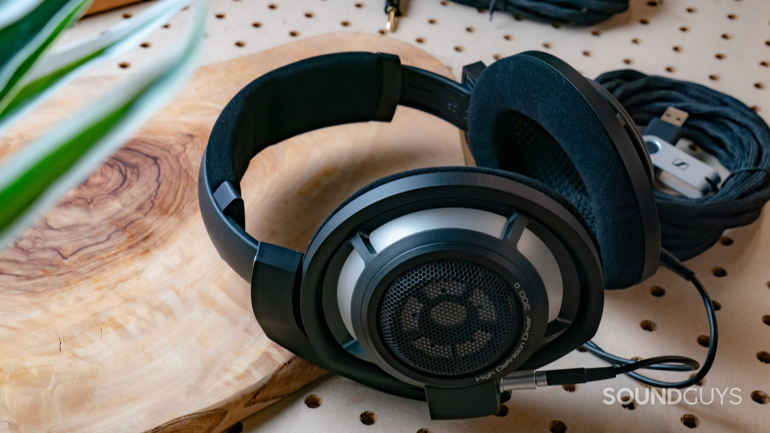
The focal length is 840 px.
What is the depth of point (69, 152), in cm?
16.6
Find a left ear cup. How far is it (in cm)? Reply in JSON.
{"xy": [453, 276], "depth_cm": 29.6}
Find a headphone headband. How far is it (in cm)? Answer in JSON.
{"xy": [300, 115], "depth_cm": 42.3}
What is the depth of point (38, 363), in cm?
35.0
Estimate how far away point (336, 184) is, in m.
0.438
